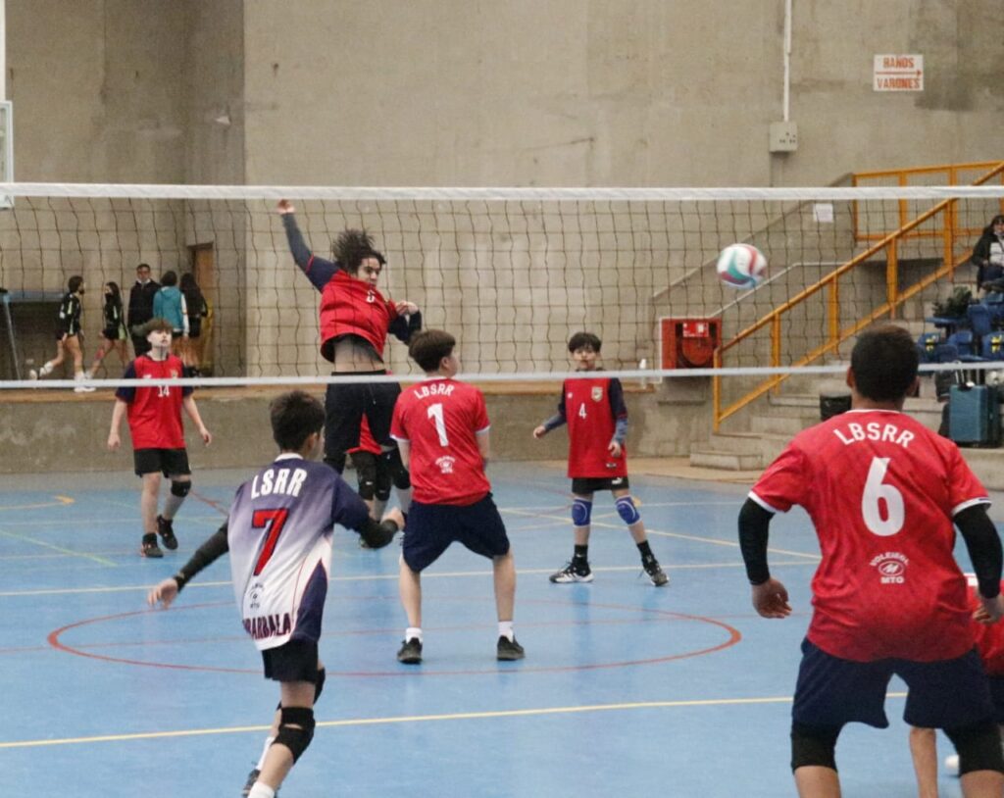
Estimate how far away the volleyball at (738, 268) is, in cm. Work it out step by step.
Endpoints: (716, 265), (767, 265)
True size ~ 34.8 cm
Size in the image = 767 - 716 = 51 px
Focal length ~ 1630 px
Depth = focal length * true size / size in the image = 1630 * 34.8 / 51 = 1112.2 cm
